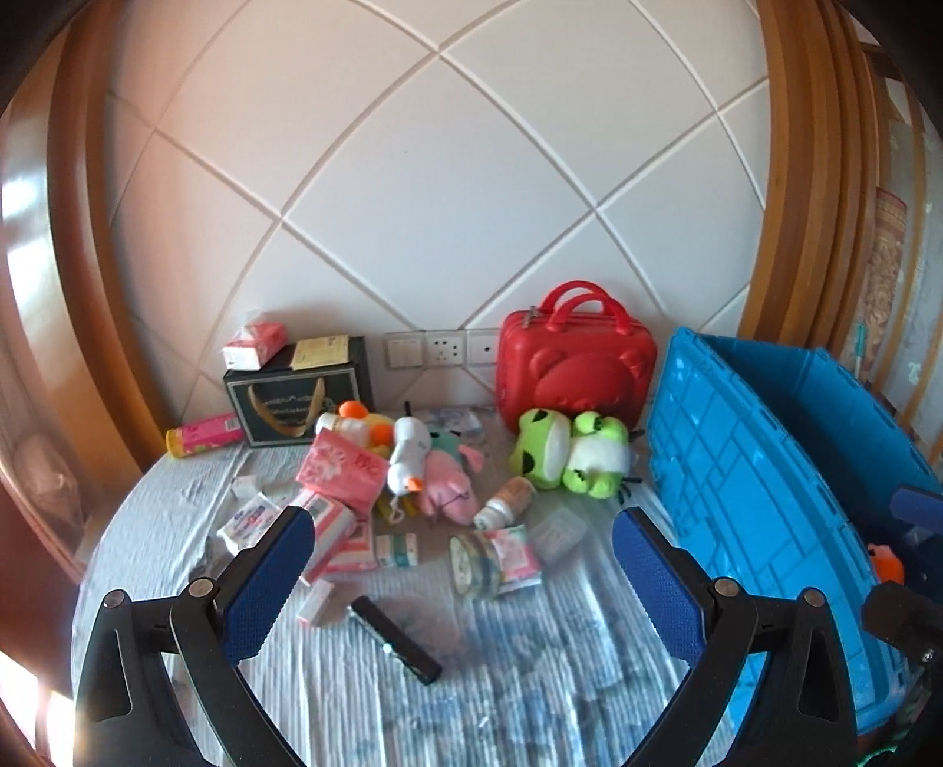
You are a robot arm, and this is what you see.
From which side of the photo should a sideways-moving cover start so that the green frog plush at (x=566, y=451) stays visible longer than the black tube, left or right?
left
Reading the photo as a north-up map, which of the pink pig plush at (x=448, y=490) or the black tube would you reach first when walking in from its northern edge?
the pink pig plush
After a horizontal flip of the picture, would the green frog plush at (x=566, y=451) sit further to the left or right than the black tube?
left
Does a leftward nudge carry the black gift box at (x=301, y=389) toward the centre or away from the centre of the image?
away from the centre
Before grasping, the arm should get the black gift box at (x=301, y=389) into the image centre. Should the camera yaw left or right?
left
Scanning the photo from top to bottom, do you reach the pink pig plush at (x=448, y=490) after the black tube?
no
